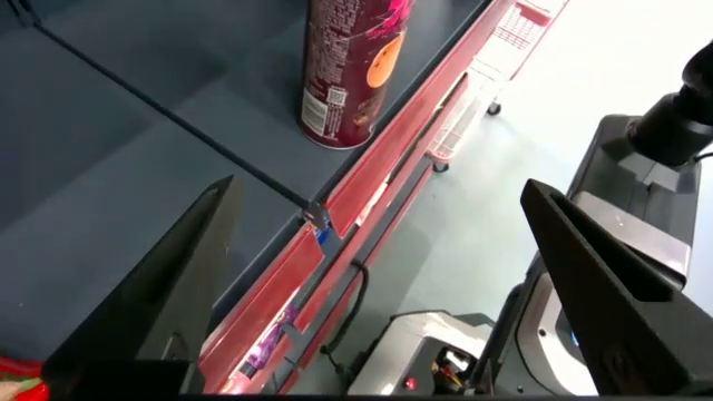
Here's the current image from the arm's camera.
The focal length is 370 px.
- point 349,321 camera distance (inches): 43.5
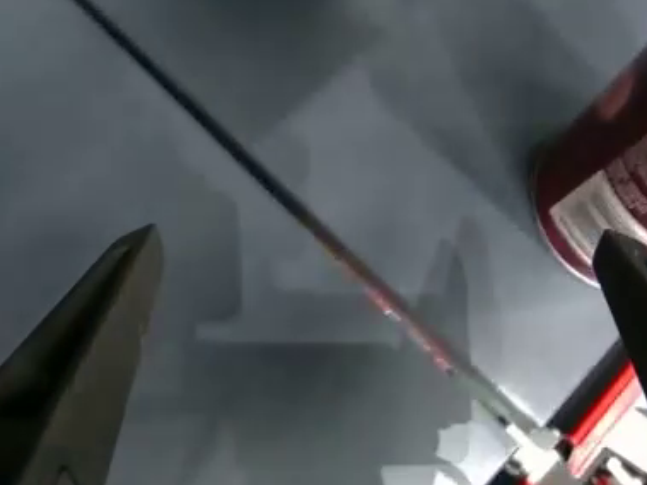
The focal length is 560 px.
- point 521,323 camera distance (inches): 7.3
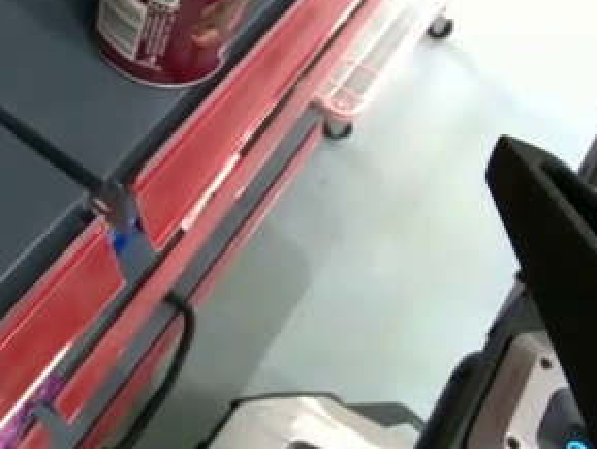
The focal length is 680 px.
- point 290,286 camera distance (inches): 52.4
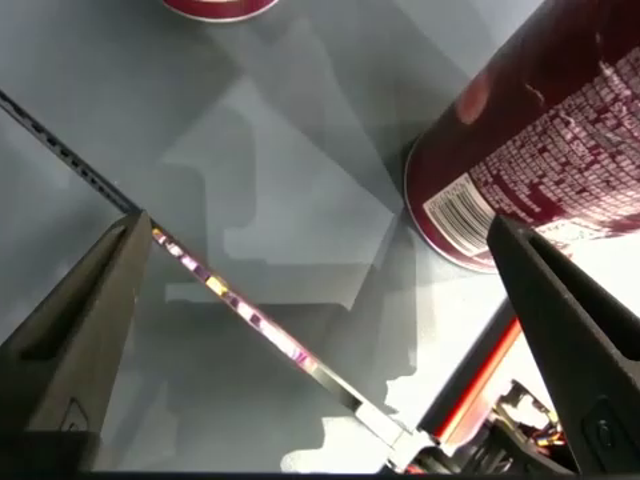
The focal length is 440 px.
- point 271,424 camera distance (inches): 6.0
